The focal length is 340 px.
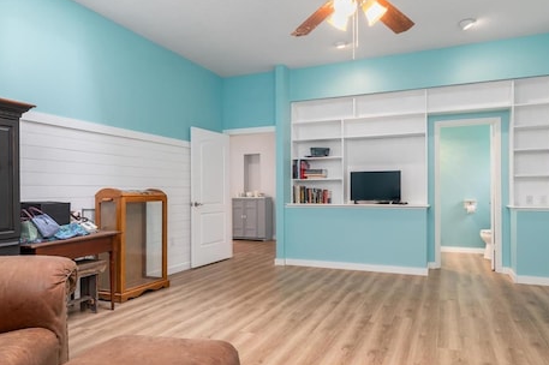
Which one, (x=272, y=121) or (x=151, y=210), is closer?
(x=151, y=210)

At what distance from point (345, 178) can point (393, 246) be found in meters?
1.24

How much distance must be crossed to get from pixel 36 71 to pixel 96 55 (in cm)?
70

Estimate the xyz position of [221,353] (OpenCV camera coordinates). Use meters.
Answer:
(-0.20, 0.68, 1.38)

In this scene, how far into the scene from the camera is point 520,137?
4222 mm

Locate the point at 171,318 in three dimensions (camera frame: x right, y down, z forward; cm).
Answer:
(-88, 119, 306)

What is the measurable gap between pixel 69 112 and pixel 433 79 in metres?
4.35

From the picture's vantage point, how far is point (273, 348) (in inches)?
94.9

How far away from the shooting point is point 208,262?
17.6 feet

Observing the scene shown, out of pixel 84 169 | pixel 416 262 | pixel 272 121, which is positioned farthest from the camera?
pixel 272 121

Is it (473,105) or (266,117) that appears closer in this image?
(473,105)

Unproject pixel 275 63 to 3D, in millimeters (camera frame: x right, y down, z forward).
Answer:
(44, -1792, 5251)

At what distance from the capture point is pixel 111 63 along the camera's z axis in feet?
13.4

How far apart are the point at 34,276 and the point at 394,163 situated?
4.37 m

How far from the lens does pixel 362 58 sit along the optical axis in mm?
4969

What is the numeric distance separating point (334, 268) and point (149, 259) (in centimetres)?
249

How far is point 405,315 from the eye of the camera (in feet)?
9.78

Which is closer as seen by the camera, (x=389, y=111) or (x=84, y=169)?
(x=84, y=169)

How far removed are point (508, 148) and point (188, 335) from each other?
4399 millimetres

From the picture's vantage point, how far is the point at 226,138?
5.82 m

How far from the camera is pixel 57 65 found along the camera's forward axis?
3.55 metres

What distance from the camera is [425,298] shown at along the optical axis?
3446 mm

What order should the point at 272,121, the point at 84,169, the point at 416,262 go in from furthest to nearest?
the point at 272,121
the point at 416,262
the point at 84,169
